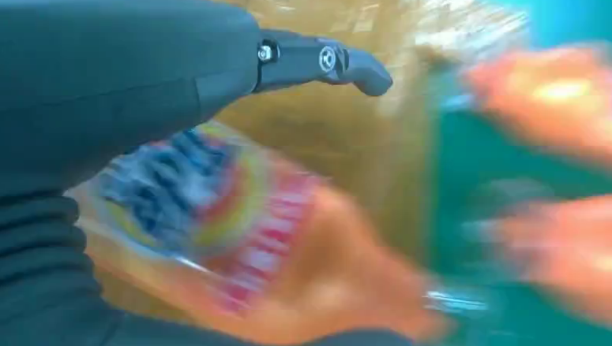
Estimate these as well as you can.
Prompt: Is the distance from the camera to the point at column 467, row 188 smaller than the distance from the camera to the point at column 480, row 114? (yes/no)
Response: yes

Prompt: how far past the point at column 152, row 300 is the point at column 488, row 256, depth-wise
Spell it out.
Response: six centimetres

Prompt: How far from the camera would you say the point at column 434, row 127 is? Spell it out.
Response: twenty-seven centimetres

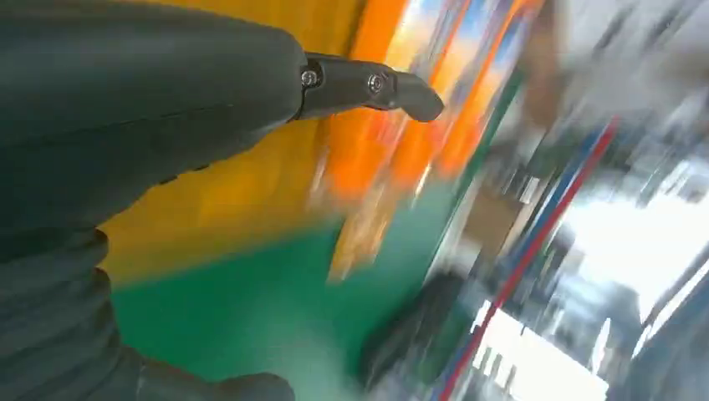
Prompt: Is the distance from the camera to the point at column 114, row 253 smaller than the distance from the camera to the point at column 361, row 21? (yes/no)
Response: yes

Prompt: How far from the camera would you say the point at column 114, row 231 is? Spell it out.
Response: twenty-five centimetres

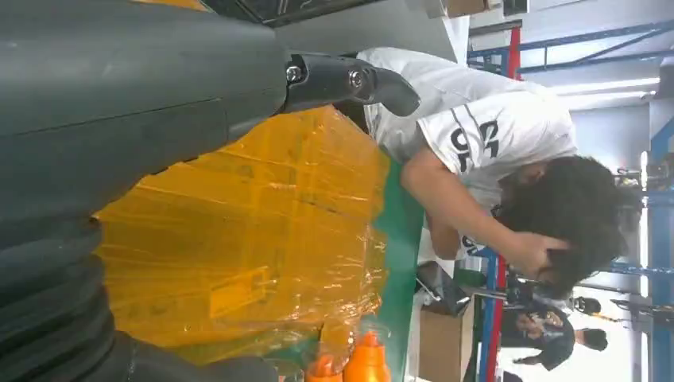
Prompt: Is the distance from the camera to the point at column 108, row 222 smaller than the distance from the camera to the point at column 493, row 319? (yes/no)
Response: yes

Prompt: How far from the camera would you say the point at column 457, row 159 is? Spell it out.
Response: sixty-four centimetres

